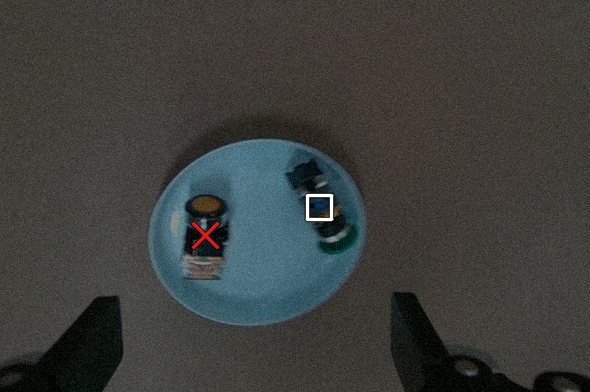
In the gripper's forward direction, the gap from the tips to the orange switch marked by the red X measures 205 millimetres.
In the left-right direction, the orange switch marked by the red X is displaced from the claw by 57 millimetres to the left.
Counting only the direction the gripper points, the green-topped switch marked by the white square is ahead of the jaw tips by 204 millimetres.
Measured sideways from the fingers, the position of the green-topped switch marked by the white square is 36 millimetres to the right.
